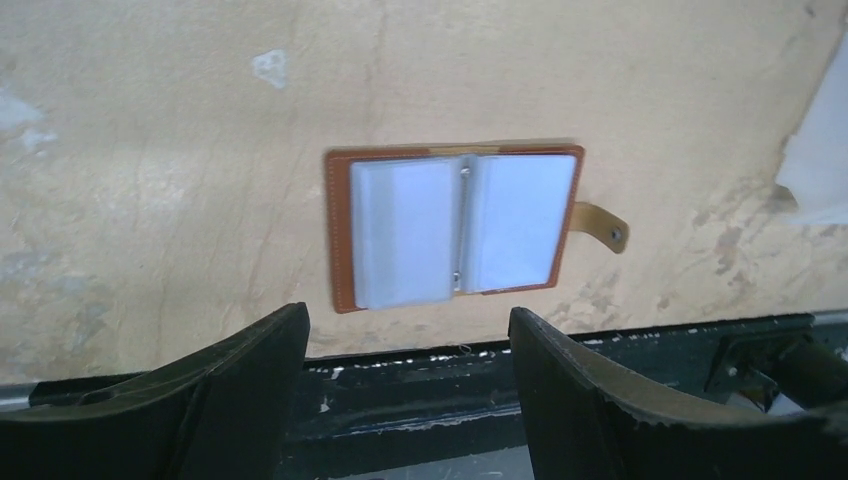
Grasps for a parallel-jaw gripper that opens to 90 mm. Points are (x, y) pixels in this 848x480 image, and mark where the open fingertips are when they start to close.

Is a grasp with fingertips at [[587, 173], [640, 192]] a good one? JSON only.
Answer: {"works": false, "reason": "misses"}

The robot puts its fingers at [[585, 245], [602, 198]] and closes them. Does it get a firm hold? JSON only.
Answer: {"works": true}

